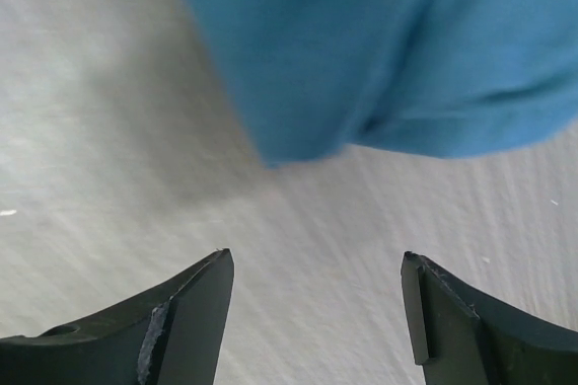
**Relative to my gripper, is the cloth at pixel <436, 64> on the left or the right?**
Right.

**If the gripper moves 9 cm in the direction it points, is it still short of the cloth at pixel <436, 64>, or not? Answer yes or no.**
No.

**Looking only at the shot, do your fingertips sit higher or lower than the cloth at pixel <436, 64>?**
Lower.

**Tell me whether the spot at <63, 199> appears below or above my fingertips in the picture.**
Above.

